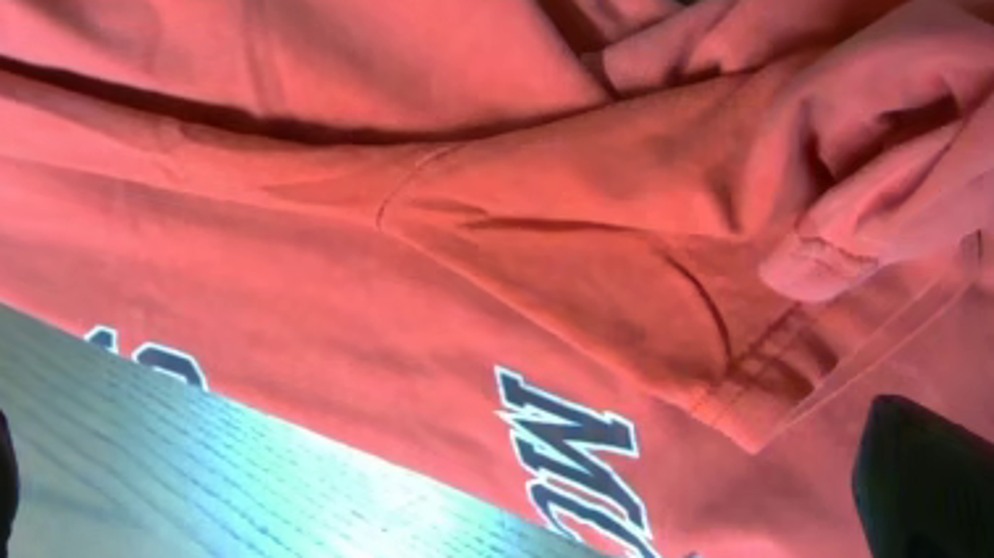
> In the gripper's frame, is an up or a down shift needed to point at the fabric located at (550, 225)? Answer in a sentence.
You'd move down.
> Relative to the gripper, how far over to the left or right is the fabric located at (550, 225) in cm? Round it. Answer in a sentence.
That's 3 cm right.
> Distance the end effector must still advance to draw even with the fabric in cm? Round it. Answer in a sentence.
The fabric is 15 cm ahead.
